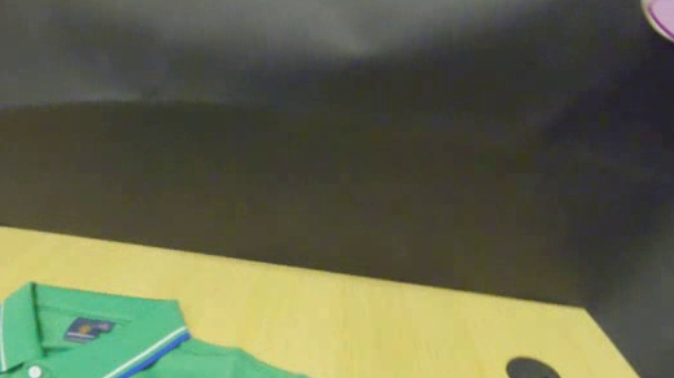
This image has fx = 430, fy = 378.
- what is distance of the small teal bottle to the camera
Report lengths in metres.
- no small teal bottle in view
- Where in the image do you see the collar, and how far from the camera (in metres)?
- (90, 338), 0.253 m
